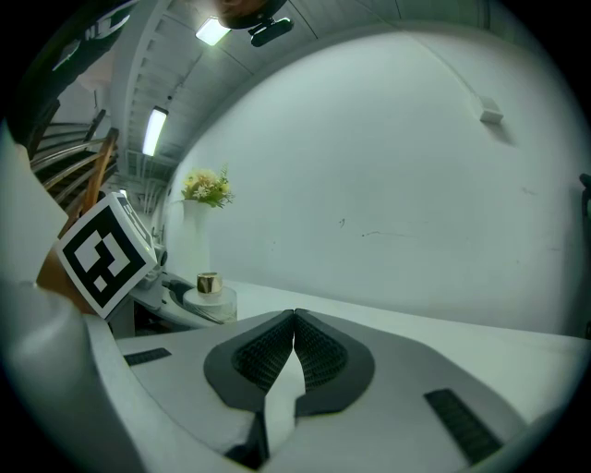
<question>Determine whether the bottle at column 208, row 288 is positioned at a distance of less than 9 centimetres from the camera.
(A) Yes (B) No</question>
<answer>(B)</answer>
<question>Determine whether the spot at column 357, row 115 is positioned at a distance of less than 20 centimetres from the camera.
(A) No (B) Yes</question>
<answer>(A)</answer>
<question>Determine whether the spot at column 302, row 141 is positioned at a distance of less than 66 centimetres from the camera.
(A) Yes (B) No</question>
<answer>(A)</answer>
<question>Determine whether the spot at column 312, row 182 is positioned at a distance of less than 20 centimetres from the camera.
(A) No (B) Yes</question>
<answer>(A)</answer>
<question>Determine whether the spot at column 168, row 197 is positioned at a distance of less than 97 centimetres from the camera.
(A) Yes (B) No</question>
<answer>(B)</answer>
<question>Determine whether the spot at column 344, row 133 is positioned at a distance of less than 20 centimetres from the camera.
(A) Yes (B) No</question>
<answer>(B)</answer>
